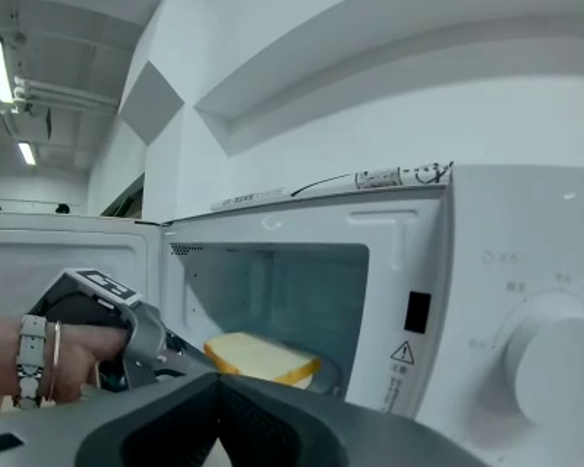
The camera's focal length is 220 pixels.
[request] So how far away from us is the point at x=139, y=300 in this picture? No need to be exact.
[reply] 16 cm.
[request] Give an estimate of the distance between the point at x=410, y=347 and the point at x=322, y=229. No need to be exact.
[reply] 10 cm.
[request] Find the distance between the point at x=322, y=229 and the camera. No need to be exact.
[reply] 17 cm.
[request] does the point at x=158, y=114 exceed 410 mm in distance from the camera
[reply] Yes.
